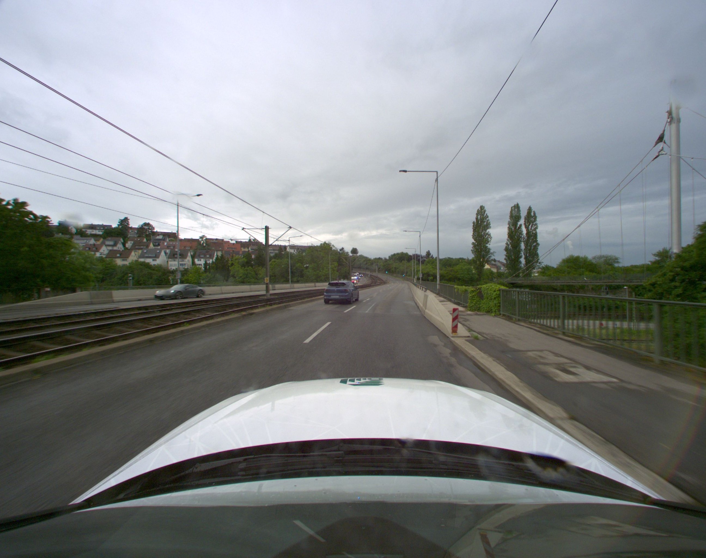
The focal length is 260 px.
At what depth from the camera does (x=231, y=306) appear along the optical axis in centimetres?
1451

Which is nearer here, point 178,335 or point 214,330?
point 178,335

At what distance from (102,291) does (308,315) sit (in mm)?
19241

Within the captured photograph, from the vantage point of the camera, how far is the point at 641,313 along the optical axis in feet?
14.5

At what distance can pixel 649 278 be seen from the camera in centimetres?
1383

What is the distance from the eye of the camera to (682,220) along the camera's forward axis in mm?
47740

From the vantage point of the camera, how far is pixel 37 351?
19.3ft

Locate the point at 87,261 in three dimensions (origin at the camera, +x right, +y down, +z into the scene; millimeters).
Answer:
(-24712, -1438, 24122)

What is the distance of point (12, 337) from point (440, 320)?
10.7 metres

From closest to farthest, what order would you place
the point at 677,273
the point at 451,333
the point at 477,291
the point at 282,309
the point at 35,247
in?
1. the point at 451,333
2. the point at 477,291
3. the point at 282,309
4. the point at 677,273
5. the point at 35,247

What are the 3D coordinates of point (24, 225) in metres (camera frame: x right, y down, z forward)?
(-22.06, -3.42, 17.49)

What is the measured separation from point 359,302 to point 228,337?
36.2 feet

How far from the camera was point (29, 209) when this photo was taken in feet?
57.7

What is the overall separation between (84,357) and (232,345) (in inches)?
93.7

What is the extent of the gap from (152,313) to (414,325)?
11.1 metres

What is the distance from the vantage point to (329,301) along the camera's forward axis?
1761 cm

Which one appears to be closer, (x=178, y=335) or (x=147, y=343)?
(x=147, y=343)

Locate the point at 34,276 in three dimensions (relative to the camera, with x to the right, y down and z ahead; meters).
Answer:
(-23.02, -0.08, 18.80)

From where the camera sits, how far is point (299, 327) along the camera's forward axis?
27.1ft

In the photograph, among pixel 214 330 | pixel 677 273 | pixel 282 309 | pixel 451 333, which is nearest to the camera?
pixel 451 333

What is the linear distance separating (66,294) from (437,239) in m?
29.7

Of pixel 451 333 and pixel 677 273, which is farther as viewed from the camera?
pixel 677 273

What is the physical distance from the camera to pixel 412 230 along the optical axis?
51.5m
